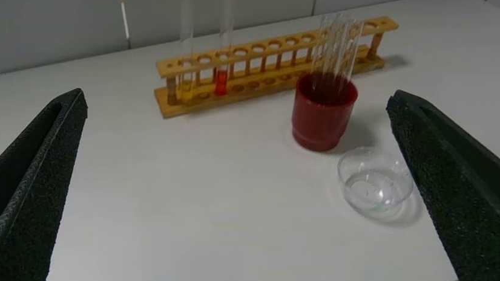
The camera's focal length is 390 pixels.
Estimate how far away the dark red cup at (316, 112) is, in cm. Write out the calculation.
Actual size ≈ 7.3 cm
Opposite edges: (293, 108), (349, 119)
Apparent size = √((349 - 293)² + (119 - 108)²) = 57 px
Distance = focal length × actual size / apparent size = 390 × 7.3 / 57 = 49.9 cm
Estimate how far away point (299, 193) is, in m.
0.50
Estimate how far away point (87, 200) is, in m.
0.50
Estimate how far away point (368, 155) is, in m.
0.54
